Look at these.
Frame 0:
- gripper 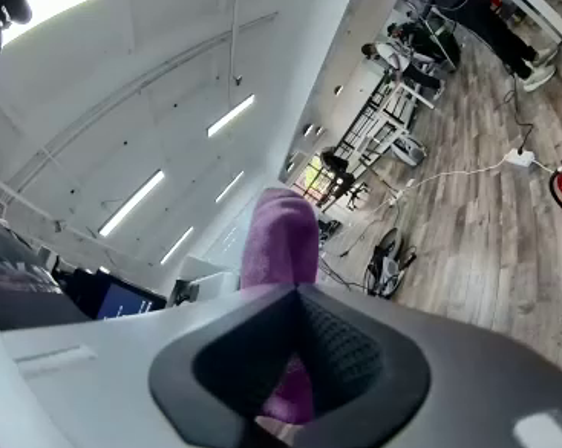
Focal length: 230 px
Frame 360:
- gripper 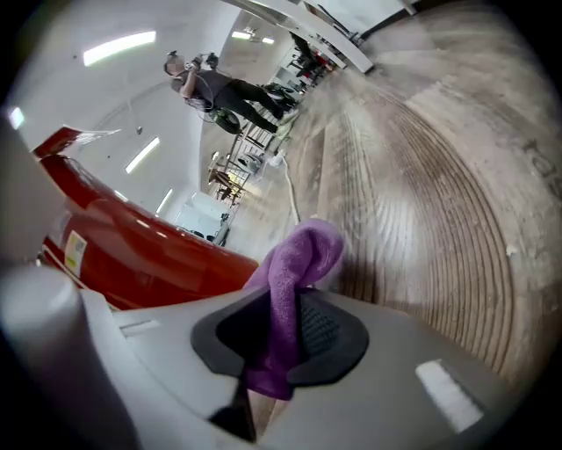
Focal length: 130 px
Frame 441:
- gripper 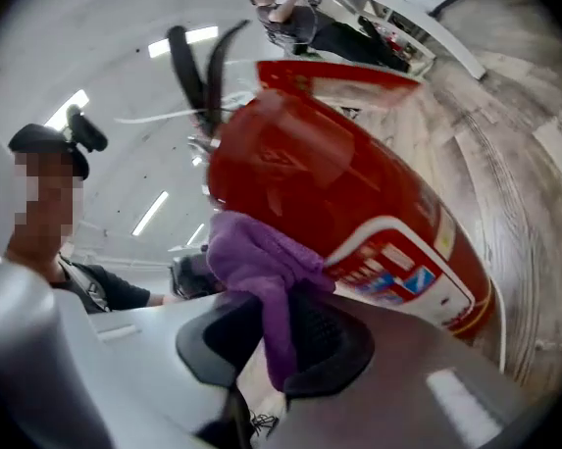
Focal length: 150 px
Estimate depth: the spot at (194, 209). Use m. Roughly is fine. 5.5 m
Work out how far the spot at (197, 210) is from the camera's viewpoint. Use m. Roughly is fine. 5.5 m
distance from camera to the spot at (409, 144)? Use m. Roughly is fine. 0.5 m
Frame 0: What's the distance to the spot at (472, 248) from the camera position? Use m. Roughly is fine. 1.1 m
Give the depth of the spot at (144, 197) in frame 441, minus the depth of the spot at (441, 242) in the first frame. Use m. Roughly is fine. 1.6 m
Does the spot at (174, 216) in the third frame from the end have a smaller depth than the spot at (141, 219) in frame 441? No
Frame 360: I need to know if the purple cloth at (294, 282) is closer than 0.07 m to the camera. No
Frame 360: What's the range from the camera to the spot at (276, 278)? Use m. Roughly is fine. 0.1 m
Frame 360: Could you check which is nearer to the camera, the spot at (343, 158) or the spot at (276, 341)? The spot at (276, 341)
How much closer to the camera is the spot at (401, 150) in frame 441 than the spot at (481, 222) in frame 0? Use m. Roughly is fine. 0.5 m
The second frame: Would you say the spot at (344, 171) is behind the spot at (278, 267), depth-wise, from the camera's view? Yes
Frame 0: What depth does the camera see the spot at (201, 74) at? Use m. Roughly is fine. 3.2 m
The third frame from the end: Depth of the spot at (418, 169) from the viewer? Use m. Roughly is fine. 2.4 m
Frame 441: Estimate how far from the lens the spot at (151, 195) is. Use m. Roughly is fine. 3.1 m
